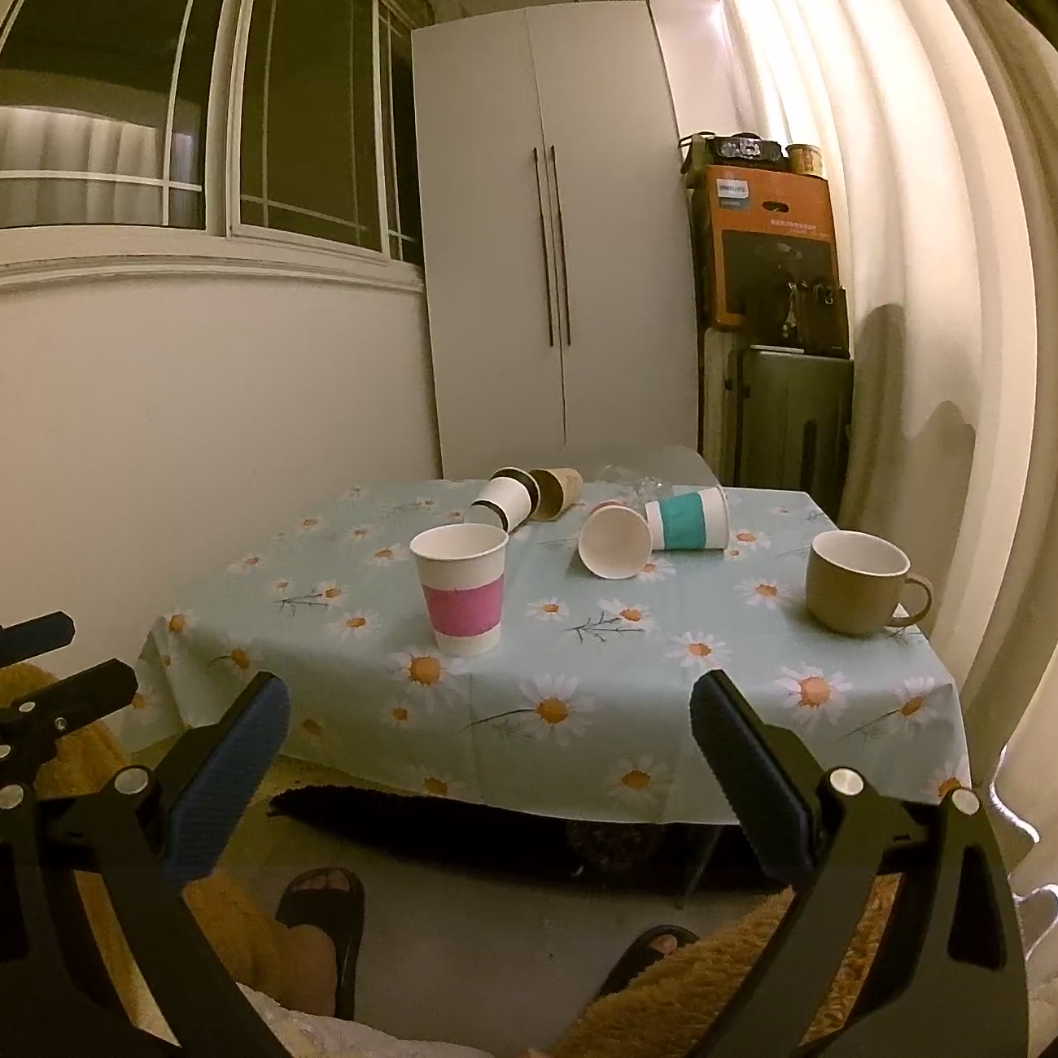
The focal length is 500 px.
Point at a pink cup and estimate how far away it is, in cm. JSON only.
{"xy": [458, 560], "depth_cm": 35.6}
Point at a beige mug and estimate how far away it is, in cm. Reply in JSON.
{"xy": [856, 578], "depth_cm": 32.3}
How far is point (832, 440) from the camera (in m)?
1.10
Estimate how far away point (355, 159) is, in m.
1.29
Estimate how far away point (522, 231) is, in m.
1.59
